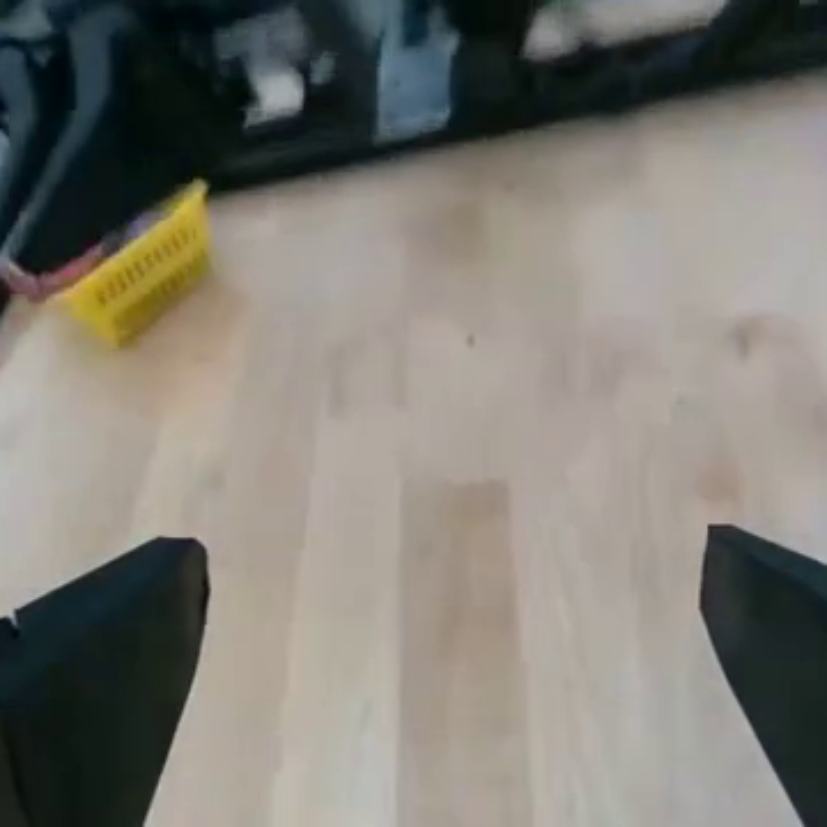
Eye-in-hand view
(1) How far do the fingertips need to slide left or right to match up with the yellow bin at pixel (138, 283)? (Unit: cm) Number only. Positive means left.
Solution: 16
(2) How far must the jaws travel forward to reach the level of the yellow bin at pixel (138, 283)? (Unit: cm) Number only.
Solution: 36
